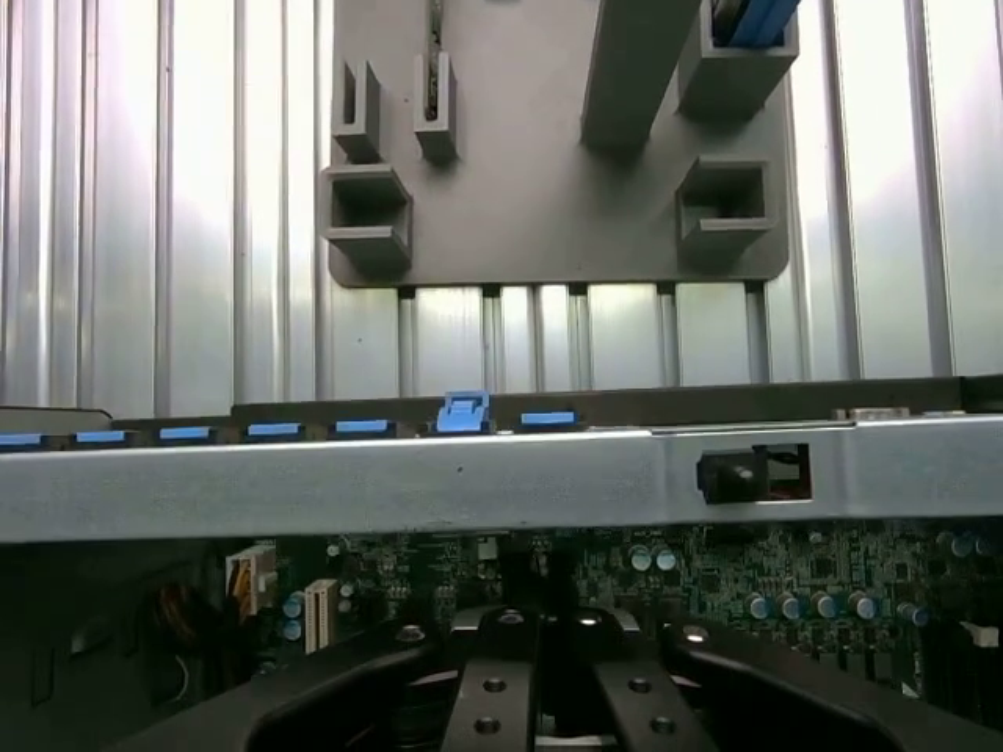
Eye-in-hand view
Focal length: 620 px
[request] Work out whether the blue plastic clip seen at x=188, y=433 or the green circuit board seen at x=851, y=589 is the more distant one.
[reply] green circuit board
